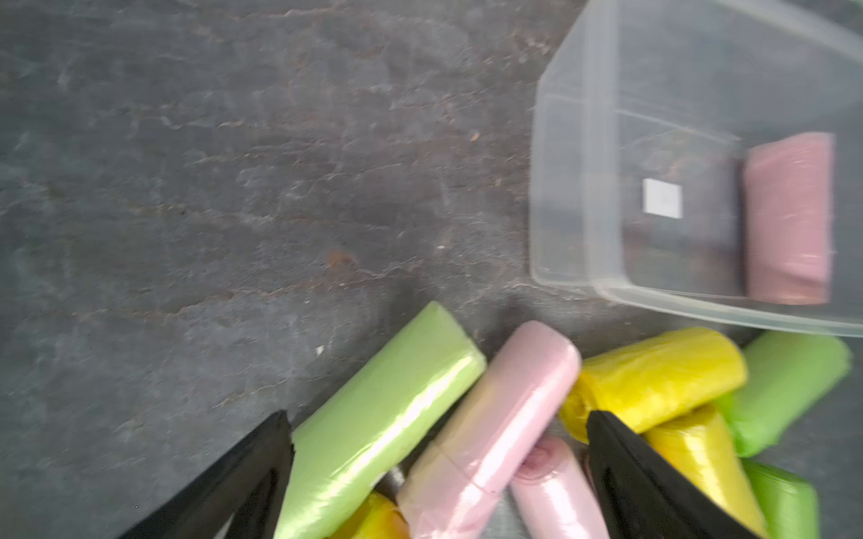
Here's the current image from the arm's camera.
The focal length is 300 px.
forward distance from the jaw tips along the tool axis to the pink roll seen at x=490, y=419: 62 mm
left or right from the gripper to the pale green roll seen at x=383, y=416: left
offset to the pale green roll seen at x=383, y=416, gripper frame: 30 mm to the left, 65 mm down and 55 mm forward
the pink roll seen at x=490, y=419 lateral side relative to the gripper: right
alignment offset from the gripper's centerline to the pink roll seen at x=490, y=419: 33 mm to the right and 77 mm down
